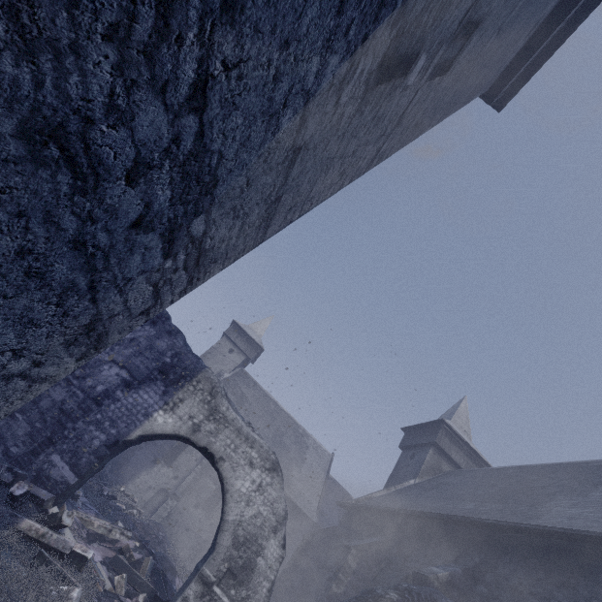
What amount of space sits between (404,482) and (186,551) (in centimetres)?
1461

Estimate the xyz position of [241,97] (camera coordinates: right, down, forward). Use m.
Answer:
(-0.31, -1.05, 1.59)

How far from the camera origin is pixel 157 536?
41.8 ft

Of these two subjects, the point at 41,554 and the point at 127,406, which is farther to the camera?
the point at 127,406

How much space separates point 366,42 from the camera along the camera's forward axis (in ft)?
6.98

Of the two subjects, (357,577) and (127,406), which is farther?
(357,577)

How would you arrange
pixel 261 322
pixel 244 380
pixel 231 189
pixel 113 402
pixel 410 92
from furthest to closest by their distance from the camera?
1. pixel 261 322
2. pixel 244 380
3. pixel 113 402
4. pixel 410 92
5. pixel 231 189

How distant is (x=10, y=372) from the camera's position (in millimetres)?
1747

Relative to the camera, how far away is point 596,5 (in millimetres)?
7925

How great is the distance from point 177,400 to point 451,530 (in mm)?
10179

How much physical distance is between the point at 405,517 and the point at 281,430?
1702 centimetres

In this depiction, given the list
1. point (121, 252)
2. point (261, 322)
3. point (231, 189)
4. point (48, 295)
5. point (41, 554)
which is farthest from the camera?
point (261, 322)

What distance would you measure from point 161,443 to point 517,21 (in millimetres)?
26532

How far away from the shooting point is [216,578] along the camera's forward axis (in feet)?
18.9

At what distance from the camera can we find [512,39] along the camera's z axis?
617 centimetres

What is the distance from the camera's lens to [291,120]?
2110 millimetres

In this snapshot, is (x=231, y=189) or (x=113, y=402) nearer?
(x=231, y=189)

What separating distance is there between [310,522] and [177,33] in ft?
92.6

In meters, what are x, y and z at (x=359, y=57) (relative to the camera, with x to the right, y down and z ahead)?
(0.41, -1.73, 2.20)

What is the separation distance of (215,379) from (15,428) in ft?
13.1

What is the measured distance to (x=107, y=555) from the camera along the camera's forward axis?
7.64m

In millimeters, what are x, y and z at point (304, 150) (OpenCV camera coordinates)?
(29, -1266, 2607)

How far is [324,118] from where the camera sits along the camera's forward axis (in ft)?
8.07
